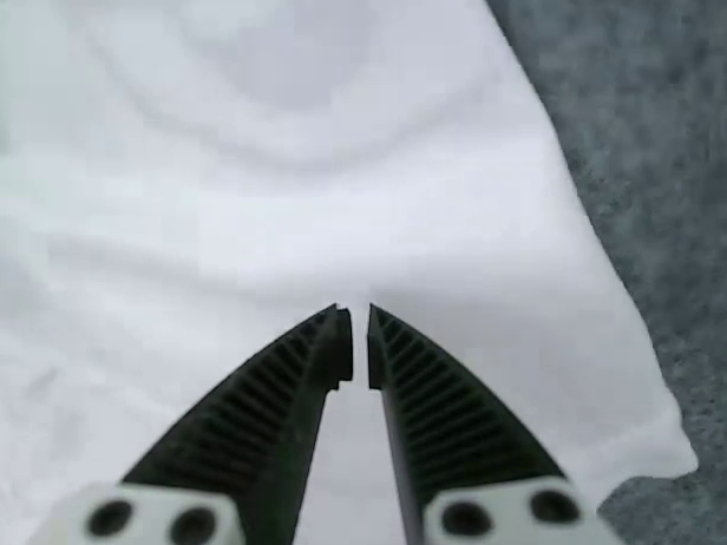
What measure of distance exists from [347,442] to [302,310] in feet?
0.162

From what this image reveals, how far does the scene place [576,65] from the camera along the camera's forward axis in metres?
0.125

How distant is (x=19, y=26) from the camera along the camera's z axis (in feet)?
0.401

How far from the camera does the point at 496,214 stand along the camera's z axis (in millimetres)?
140

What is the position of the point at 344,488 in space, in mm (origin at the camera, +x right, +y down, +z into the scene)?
(-6, 72, 180)

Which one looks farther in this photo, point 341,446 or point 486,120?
point 341,446

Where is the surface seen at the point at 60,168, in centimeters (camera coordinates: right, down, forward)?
(-7.7, -2.7, 13.7)

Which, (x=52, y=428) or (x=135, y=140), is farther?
(x=52, y=428)

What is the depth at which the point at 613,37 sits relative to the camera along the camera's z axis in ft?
0.401

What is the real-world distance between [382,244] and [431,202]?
0.056 ft

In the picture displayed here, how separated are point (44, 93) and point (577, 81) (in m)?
0.127

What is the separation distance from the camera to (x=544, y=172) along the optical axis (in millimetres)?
135

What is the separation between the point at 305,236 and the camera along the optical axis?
0.145m

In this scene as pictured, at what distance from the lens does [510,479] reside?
0.082m

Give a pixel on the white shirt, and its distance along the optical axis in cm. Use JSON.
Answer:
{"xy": [287, 190], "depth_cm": 14.0}

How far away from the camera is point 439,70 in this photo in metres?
0.126
